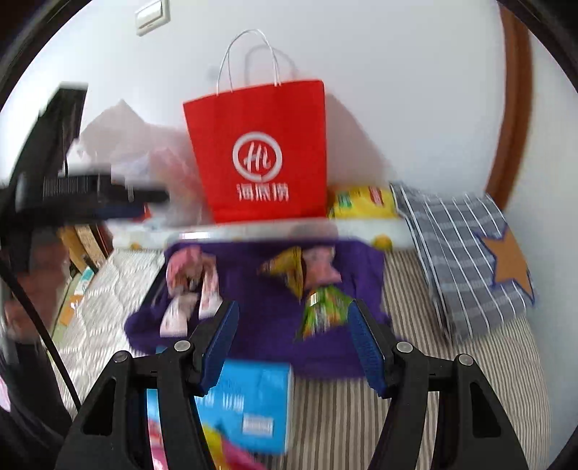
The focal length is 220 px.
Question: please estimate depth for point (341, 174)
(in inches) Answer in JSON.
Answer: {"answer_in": 18.1}

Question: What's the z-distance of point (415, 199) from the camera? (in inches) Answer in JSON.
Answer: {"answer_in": 13.5}

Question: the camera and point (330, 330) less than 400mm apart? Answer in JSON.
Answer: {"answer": true}

